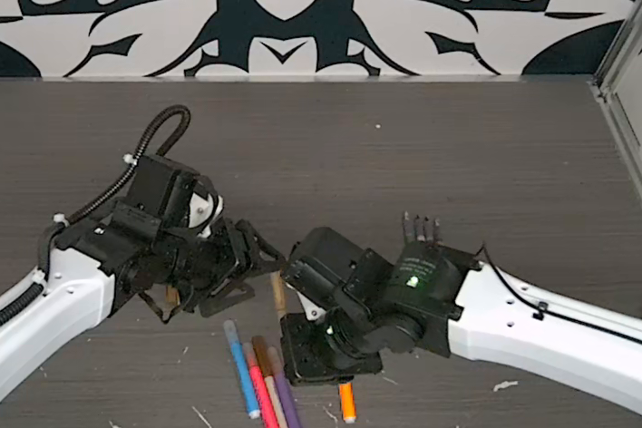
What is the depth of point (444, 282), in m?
0.539
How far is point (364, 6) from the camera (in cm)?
116.2
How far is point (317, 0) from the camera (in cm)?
115.4
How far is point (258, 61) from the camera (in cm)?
124.8
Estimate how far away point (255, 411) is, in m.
0.856
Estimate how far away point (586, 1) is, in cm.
115.0
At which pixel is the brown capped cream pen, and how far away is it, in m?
(260, 345), 0.916 m
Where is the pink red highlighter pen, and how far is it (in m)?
(269, 418), 0.848 m
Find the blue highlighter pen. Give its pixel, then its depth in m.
(252, 409), 0.857 m
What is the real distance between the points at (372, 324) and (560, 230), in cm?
59.5
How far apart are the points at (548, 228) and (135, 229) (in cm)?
68.4
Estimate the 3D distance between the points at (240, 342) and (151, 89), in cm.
52.8
